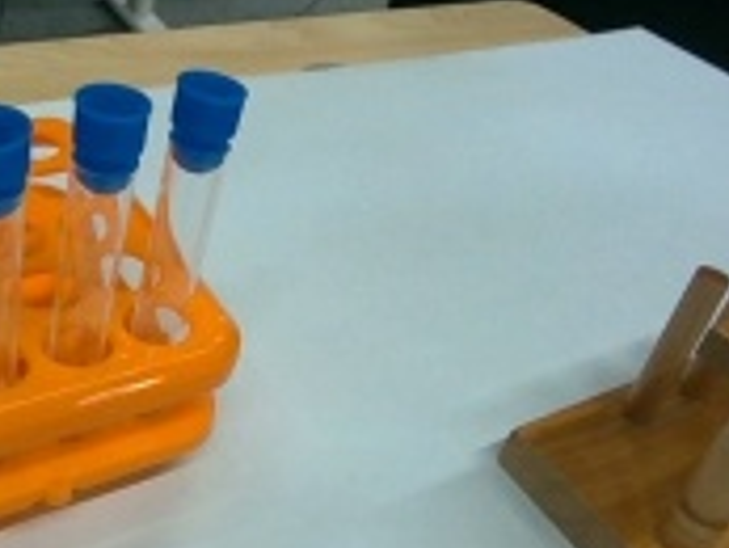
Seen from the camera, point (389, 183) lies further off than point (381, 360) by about 9.6 centimetres.
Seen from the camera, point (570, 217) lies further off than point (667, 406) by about 11.7 centimetres.
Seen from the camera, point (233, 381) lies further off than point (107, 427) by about 6.2 centimetres.
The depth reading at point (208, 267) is 33.7 centimetres.
